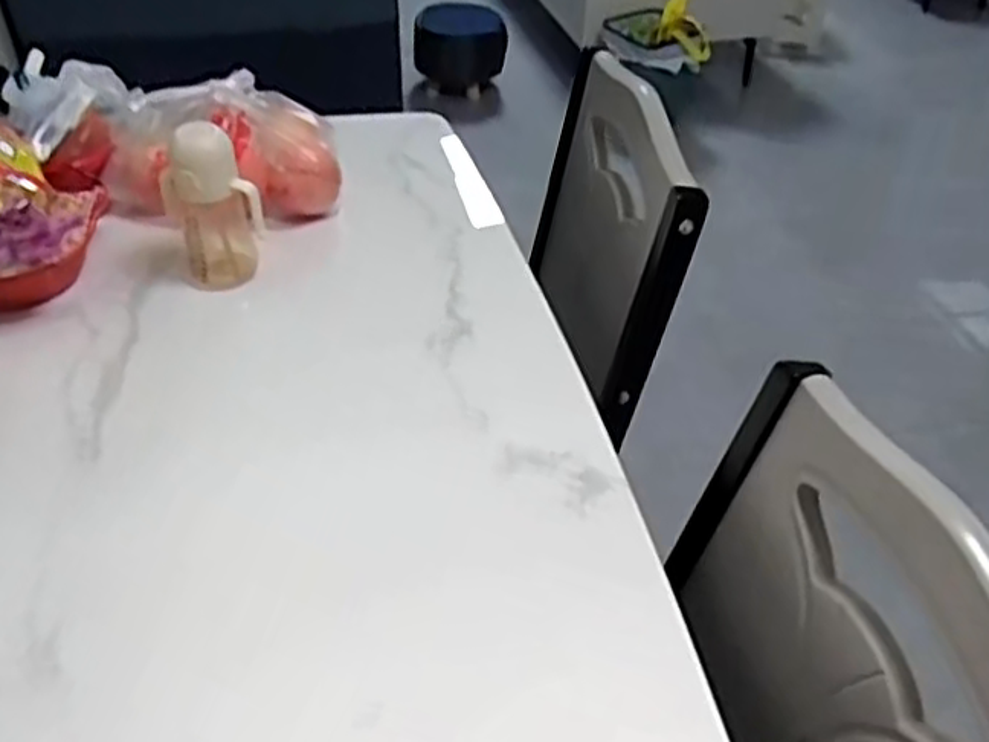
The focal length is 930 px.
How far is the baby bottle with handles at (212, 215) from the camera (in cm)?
99.0
